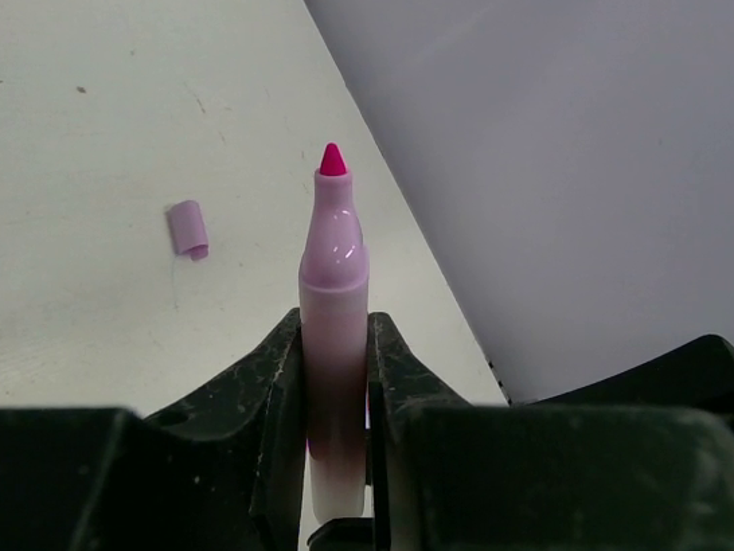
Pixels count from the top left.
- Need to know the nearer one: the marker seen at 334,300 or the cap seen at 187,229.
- The marker
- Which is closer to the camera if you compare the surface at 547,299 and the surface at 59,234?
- The surface at 59,234
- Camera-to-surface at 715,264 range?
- About 60.2 cm
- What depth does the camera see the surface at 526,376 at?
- About 75.4 cm
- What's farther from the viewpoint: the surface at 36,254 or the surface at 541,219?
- The surface at 541,219
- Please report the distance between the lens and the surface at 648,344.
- About 66.1 cm
